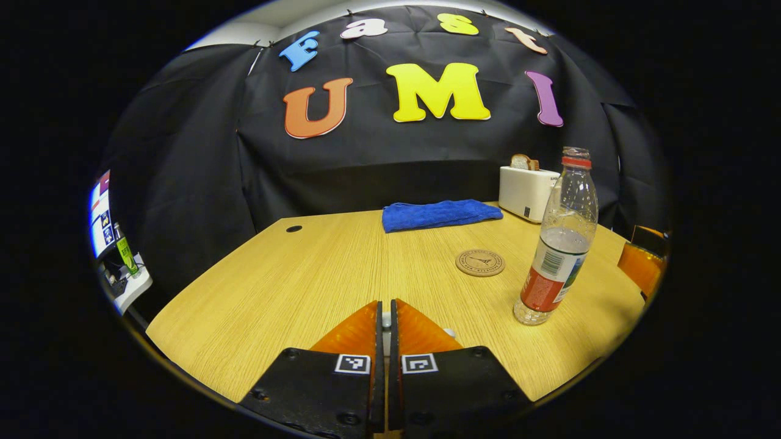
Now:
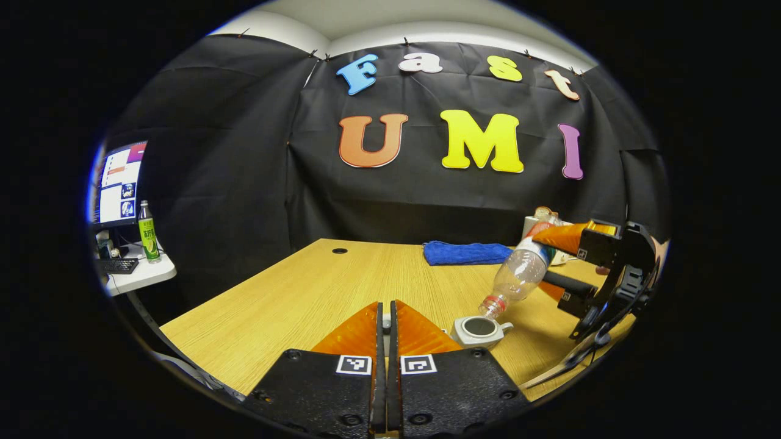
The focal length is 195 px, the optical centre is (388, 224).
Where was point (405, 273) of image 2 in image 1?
[354, 244]
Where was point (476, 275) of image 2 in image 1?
[441, 239]
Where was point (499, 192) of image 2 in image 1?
[465, 142]
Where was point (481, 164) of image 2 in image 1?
[439, 114]
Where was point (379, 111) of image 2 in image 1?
[322, 80]
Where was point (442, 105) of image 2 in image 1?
[388, 61]
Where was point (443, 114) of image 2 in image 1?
[389, 70]
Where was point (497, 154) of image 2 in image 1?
[457, 102]
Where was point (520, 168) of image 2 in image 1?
[486, 115]
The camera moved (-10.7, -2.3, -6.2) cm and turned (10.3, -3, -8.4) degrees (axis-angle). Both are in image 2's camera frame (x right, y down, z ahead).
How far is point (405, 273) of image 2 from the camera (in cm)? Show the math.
Match in image 1: (354, 244)
Lens distortion: too large to triangulate
Depth by eye ≈ 46.9 cm
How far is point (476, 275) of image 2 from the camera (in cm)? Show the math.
Match in image 1: (441, 239)
Lens distortion: too large to triangulate
Depth by eye ≈ 45.4 cm
